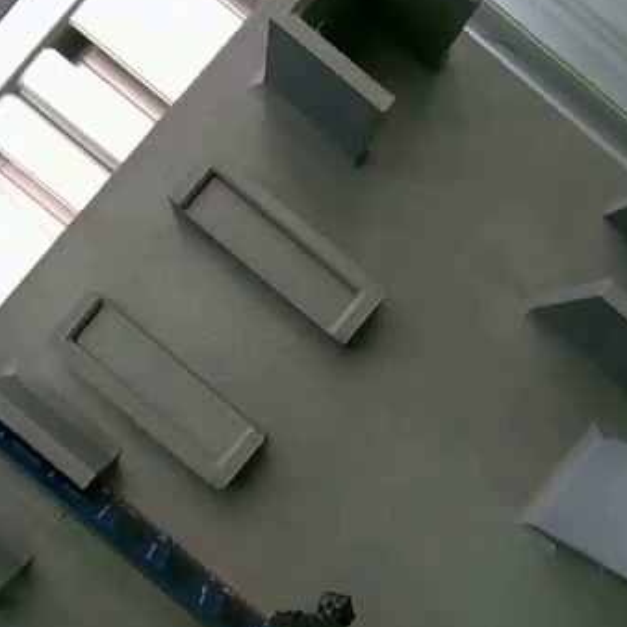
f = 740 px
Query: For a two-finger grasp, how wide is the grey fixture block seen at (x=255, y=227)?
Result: Maybe 18 millimeters.
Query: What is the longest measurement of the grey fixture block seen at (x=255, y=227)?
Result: I'd put the grey fixture block seen at (x=255, y=227) at 56 millimeters.
